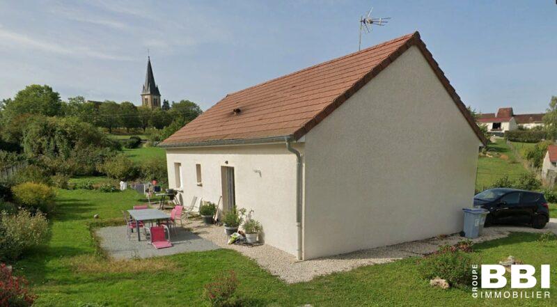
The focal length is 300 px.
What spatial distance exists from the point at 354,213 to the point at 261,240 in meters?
2.89

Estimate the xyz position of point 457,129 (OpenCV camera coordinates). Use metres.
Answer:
(6.05, -0.80, 10.05)

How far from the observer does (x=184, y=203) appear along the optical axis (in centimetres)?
1473

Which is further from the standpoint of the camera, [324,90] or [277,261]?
[324,90]

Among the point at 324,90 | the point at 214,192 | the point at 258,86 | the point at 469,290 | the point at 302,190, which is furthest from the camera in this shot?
the point at 258,86

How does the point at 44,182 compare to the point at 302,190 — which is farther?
the point at 44,182

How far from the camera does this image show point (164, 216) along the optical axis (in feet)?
31.9

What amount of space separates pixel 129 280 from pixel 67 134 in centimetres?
2940

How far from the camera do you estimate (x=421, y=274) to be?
6.27 m

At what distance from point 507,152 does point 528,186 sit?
24697 millimetres

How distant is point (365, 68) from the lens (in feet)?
27.9

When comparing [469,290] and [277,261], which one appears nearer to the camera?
[469,290]

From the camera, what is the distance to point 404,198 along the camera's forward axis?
9086mm

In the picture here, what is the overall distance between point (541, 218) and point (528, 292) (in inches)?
309

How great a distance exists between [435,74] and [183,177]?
11.5 m

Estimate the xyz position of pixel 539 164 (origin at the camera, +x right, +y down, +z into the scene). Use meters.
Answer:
(27.55, 1.17, 31.39)

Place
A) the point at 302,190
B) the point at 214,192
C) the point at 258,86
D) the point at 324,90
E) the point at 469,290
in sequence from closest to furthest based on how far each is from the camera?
the point at 469,290 < the point at 302,190 < the point at 324,90 < the point at 214,192 < the point at 258,86

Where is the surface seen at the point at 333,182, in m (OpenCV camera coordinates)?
(1.43, 0.74, 7.71)

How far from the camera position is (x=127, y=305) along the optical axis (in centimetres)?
518

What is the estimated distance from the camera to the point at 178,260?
7555mm

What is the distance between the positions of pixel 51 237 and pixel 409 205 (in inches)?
441

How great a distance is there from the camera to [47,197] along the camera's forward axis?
1216cm

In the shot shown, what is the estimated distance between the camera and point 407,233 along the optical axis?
30.2 feet
